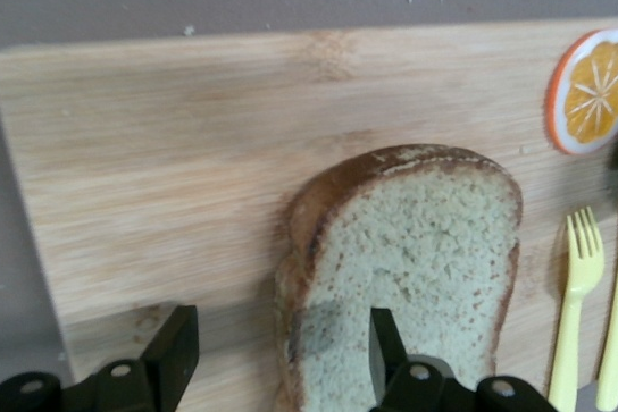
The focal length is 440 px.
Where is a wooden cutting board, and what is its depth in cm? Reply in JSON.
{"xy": [165, 154], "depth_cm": 13.8}
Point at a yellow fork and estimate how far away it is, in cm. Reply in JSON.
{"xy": [586, 263], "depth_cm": 22.9}
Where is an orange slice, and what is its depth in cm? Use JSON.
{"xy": [596, 78], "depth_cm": 19.8}
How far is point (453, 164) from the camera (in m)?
0.17
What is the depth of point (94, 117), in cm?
12.7
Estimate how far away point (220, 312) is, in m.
0.16
